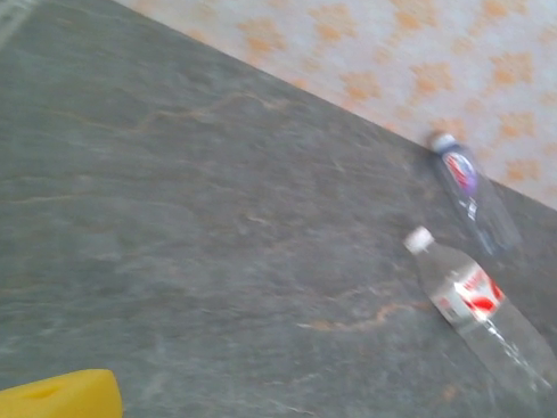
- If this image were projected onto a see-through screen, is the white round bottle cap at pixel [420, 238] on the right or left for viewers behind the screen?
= left
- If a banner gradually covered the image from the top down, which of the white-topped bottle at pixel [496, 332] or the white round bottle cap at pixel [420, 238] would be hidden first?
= the white round bottle cap
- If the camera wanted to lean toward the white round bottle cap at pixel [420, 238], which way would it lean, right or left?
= right
